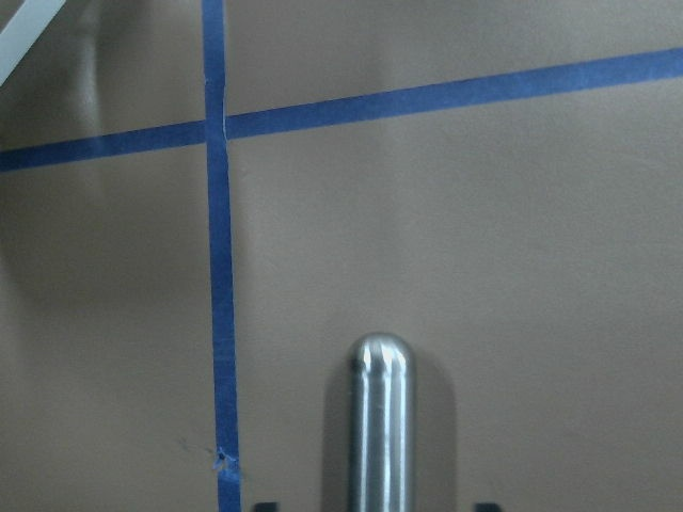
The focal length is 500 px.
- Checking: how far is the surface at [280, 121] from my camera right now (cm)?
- 19.5 centimeters
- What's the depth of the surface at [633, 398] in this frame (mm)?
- 159 millimeters
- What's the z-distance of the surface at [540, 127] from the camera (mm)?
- 170 millimeters
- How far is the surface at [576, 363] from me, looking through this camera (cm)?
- 16.4 centimeters
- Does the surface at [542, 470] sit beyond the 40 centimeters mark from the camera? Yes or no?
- no
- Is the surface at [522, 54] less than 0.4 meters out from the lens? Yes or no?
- yes
